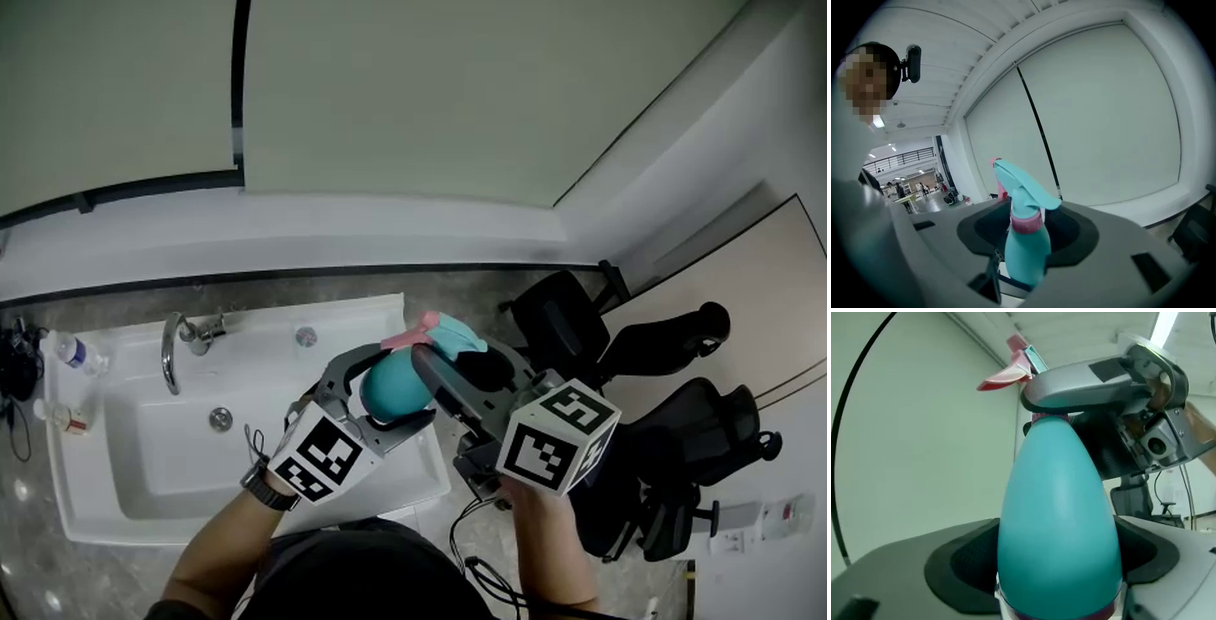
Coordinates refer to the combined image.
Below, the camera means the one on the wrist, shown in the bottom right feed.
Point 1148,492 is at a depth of 1.131 meters.
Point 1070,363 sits 1.684 meters from the camera.
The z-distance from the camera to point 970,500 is 1.230 meters.
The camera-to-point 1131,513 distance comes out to 1.037 meters.
